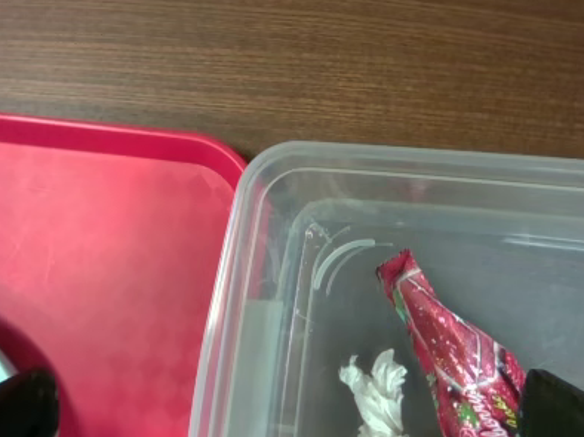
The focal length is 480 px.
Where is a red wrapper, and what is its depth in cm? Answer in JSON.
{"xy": [475, 372], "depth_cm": 21.3}
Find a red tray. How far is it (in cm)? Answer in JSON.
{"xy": [36, 224], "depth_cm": 27.4}
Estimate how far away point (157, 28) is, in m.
0.29
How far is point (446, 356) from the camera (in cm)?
21.7
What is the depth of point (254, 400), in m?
0.17
